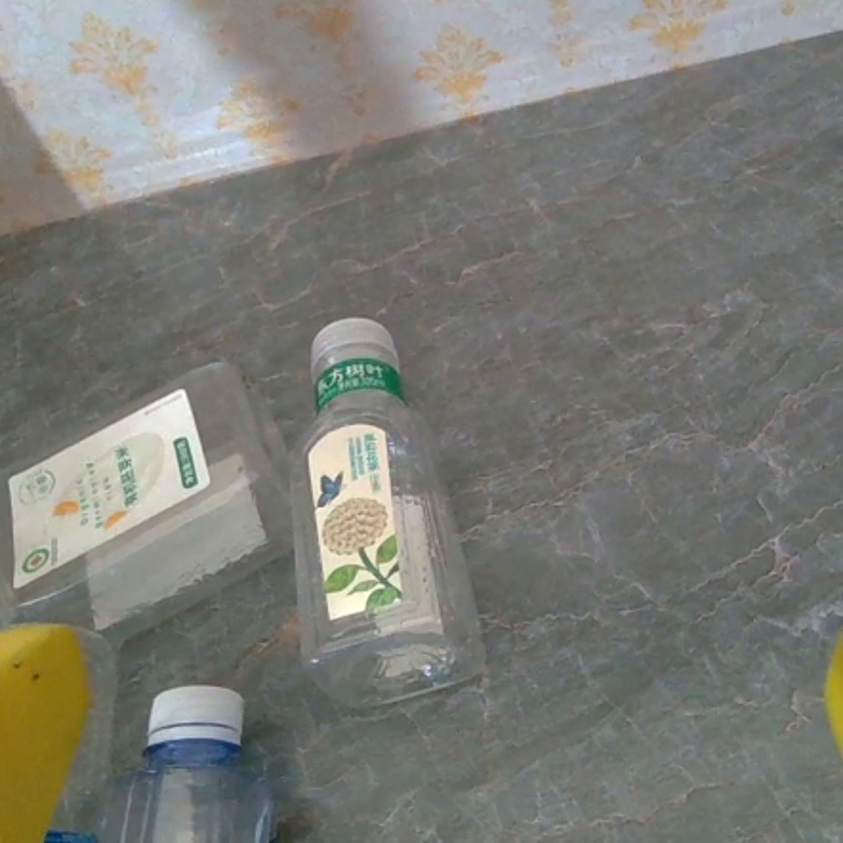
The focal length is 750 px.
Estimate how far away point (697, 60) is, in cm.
49.2
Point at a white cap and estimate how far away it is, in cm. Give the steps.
Location: (199, 710)
Edges: (151, 715), (241, 715)
Apparent size = 241 - 151 = 90 px
Real size ≈ 3.0 cm
Distance from the camera = focal length * real size / apparent size = 750 * 3.0 / 90 = 25.0 cm
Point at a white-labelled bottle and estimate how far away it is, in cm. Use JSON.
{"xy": [384, 586], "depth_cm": 24.9}
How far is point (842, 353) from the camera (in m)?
0.330
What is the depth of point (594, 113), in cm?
48.4
